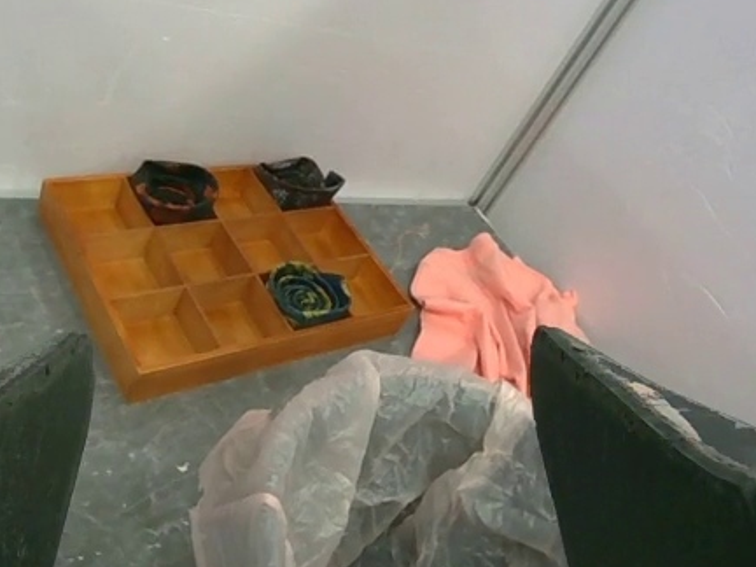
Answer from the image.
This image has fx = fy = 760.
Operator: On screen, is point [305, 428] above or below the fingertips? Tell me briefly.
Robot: Point [305, 428] appears below the fingertips in the photo.
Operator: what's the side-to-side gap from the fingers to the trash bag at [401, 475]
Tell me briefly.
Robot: Should be 55 mm to the right.
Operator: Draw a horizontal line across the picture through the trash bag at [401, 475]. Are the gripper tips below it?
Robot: No.
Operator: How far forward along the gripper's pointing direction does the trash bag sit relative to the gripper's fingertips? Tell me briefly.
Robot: Around 113 mm forward.
